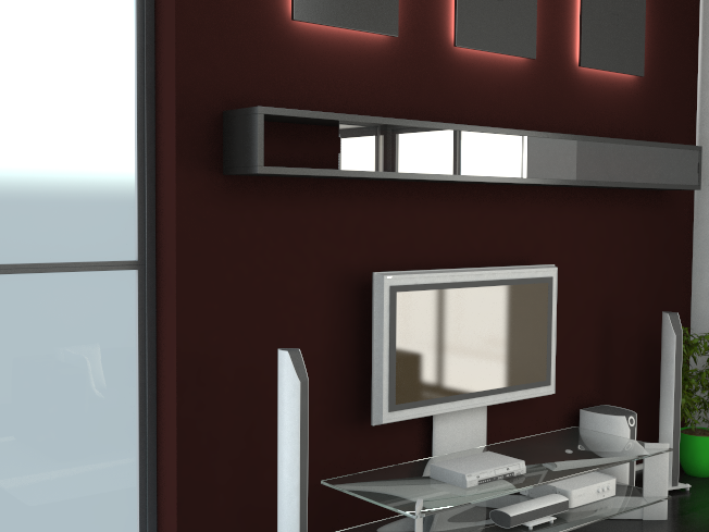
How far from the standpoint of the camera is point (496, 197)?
18.9ft

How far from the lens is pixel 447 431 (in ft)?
18.1

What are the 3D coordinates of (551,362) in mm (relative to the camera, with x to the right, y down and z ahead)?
(1209, 593, 5867)

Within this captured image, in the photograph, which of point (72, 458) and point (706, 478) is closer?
point (72, 458)

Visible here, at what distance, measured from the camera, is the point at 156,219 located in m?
4.62

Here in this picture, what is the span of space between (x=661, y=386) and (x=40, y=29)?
4.37m

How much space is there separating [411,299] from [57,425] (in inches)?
74.0

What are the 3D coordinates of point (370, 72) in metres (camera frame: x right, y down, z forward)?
(0.08, -1.03, 5.12)

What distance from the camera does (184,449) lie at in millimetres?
4550

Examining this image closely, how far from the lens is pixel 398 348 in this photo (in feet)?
16.7

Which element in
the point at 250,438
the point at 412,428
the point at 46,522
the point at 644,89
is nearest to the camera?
the point at 46,522

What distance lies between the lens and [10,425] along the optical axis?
426cm

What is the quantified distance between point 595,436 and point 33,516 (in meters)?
3.34

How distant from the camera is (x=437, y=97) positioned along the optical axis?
543 cm

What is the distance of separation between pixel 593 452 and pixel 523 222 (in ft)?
4.73

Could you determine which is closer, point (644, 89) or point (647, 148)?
point (647, 148)

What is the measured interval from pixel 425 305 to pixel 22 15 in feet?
7.98

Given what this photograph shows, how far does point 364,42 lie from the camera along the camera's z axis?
5.09 meters

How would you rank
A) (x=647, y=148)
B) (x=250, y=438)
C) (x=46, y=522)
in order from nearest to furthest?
(x=46, y=522)
(x=250, y=438)
(x=647, y=148)

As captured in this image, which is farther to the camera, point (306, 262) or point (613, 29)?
point (613, 29)

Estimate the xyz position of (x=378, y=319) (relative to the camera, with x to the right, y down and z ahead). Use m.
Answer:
(0.13, 0.28, 5.03)

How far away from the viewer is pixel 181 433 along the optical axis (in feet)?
14.9

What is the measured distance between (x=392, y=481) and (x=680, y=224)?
3294 millimetres
